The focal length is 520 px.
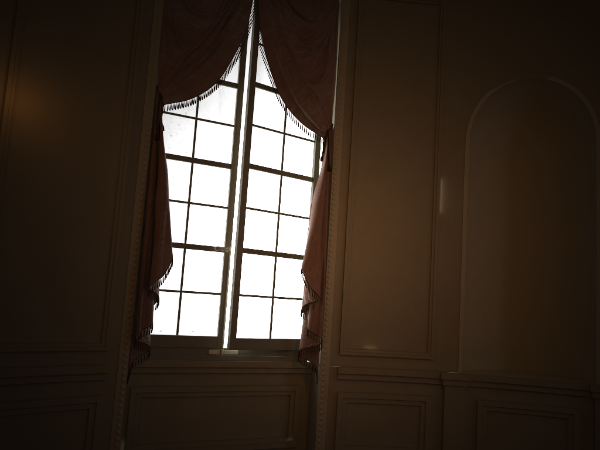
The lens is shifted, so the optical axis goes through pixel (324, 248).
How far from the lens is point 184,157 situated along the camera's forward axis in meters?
3.70

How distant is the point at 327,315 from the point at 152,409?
136 cm

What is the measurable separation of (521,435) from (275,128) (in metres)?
2.87

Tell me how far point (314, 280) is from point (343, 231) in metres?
0.45

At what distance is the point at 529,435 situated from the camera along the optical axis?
145 inches

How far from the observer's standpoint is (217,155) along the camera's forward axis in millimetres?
3811

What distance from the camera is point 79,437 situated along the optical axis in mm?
3022

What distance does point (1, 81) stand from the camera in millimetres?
2802

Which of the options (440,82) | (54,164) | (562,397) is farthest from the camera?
(440,82)

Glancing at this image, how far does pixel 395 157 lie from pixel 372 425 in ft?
6.54

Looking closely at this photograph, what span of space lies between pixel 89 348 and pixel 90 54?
5.82 feet

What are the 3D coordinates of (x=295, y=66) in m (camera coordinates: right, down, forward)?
(-0.21, -1.37, 3.91)

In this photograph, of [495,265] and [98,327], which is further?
[495,265]

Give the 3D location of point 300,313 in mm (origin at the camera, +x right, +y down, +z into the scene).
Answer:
(-181, 490, 3970)

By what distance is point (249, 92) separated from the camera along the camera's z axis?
381 centimetres

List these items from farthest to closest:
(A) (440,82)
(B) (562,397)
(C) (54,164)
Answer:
(A) (440,82)
(B) (562,397)
(C) (54,164)

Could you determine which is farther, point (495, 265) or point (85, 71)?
point (495, 265)

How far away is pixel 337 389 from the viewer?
3745 mm

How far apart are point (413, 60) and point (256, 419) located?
299 cm

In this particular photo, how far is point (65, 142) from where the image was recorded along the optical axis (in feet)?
9.96

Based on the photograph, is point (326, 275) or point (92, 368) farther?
point (326, 275)

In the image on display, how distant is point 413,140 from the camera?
13.1 ft

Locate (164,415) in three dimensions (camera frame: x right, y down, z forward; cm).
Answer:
(-108, 113, 352)
